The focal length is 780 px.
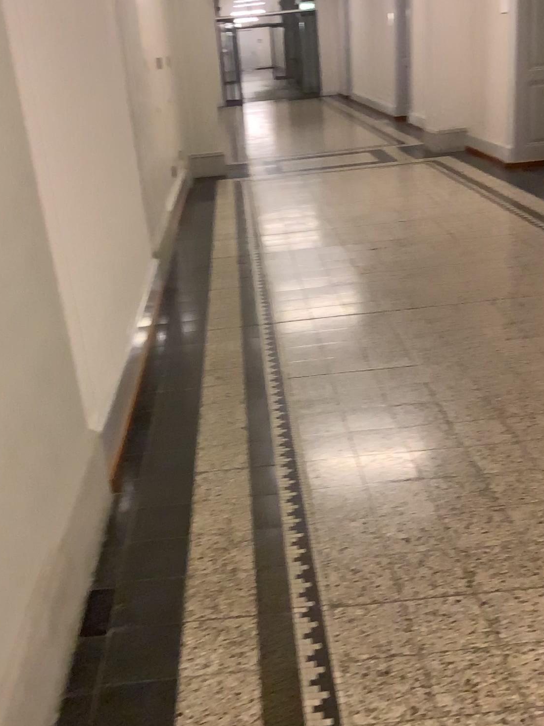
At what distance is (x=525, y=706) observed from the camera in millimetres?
1791

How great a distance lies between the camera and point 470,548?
2353mm

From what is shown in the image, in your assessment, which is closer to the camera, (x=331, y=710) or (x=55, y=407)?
(x=331, y=710)

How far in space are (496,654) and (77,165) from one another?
7.27ft

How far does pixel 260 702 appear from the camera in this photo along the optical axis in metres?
1.87

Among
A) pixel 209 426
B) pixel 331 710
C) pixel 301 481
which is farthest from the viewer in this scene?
pixel 209 426

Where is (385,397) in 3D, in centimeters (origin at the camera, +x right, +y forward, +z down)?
(49, 335, 14)

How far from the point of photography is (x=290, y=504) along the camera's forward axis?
265 cm

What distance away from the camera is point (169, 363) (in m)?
3.93

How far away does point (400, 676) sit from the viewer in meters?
1.90

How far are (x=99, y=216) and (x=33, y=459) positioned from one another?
5.29 ft

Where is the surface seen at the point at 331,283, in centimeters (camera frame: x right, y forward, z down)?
(37, 487, -50)

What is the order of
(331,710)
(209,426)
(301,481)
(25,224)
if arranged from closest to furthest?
(331,710) < (25,224) < (301,481) < (209,426)

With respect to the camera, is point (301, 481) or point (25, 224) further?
point (301, 481)

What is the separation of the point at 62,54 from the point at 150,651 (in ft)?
6.62

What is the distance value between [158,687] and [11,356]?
879 mm

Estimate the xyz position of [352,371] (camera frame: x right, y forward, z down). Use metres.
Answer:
(0.37, 3.63, 0.04)

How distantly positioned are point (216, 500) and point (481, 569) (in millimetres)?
916

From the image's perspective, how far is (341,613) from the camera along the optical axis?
6.98ft

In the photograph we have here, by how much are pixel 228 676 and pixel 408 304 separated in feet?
9.21

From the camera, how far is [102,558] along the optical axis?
7.89ft

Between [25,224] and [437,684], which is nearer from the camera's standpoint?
[437,684]

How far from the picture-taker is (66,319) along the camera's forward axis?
2448mm
